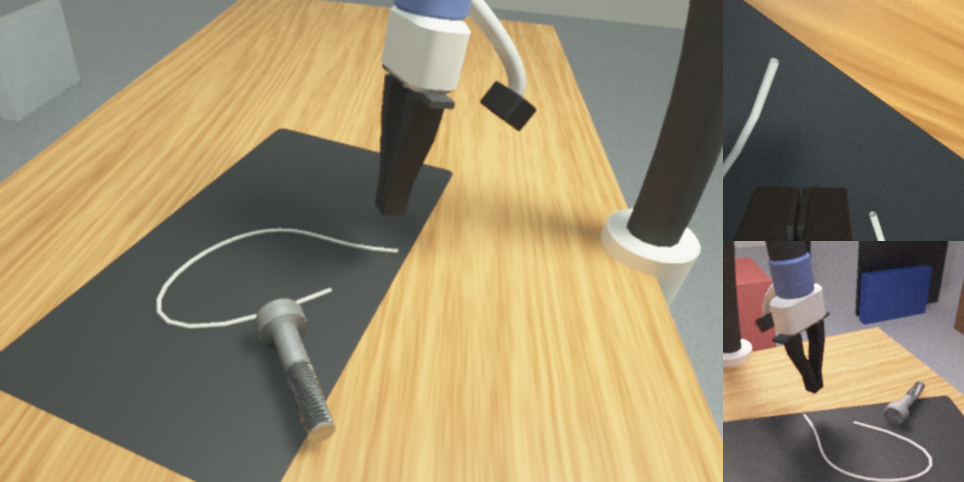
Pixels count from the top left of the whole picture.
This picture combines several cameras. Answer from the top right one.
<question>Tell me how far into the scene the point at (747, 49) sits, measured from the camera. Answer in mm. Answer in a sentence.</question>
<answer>I'd say 151 mm.</answer>
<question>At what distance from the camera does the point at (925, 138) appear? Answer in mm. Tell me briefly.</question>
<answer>179 mm, roughly.</answer>
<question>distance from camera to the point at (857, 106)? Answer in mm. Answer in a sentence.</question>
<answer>That's 167 mm.</answer>
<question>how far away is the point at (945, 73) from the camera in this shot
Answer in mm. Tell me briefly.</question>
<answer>Close to 163 mm.</answer>
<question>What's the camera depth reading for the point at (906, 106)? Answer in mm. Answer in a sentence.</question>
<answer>The depth is 170 mm.</answer>
